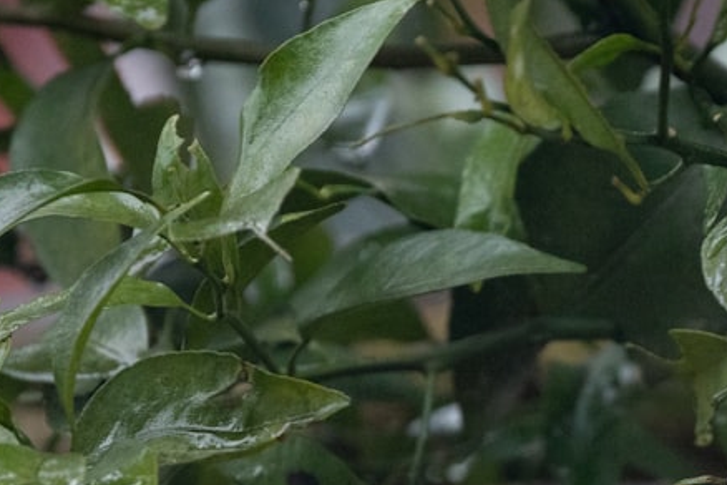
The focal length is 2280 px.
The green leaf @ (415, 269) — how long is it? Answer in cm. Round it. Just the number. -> 8
